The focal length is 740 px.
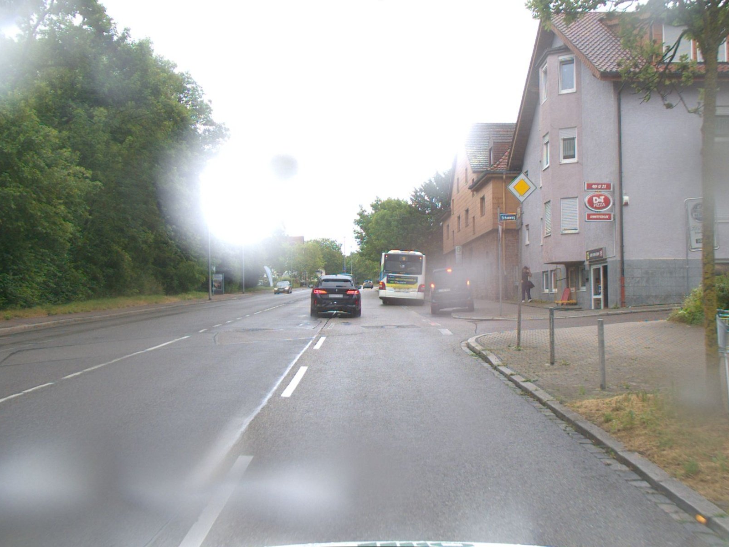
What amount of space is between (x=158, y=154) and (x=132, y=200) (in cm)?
301

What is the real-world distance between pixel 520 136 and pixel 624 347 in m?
26.9

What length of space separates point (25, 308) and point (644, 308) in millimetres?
26444

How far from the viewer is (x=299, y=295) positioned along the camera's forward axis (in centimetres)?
2671

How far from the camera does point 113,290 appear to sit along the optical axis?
45.5 m

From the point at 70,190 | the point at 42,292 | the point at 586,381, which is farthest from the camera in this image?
the point at 42,292

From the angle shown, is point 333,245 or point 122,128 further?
point 122,128

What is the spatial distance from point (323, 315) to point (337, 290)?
1014 millimetres

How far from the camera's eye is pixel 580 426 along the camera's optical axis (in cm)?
756

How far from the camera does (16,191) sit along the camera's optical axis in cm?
2714

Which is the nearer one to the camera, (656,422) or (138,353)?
(656,422)

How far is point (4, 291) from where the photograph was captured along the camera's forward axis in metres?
29.4

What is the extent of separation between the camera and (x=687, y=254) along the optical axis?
85.8 feet

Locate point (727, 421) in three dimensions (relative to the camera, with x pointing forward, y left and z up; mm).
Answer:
(6365, -3167, -1227)

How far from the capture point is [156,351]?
14468 millimetres

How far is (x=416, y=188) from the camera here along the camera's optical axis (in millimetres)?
65547

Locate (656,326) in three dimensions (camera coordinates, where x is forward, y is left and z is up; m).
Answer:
(17.02, -6.80, -1.16)

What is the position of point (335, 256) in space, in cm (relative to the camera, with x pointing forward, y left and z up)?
(2659, 104, 58)

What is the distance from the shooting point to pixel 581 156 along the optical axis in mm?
29958

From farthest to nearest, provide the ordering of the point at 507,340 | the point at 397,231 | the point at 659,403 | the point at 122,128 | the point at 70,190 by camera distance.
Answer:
1. the point at 397,231
2. the point at 122,128
3. the point at 70,190
4. the point at 507,340
5. the point at 659,403

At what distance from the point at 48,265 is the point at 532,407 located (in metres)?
30.6

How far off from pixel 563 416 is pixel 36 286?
28458 millimetres

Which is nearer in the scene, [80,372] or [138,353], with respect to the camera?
[80,372]
